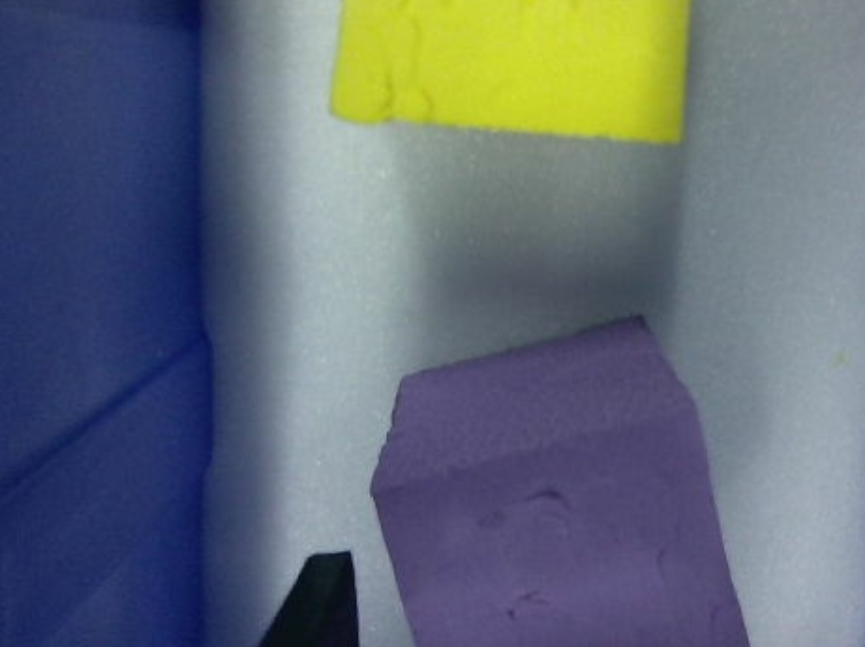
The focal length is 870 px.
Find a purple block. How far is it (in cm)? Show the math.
Location: (571, 539)
Edge pixels: (396, 578), (712, 497)
Apparent span = sqrt((712 - 396)^2 + (578 - 497)^2) = 326 px
Physical span: about 5.9 cm
Distance from the camera = focal length * physical span / apparent span = 870 * 5.9 / 326 = 15.7 cm
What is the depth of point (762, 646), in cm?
23.2
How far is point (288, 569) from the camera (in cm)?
22.4
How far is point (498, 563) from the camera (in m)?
0.158
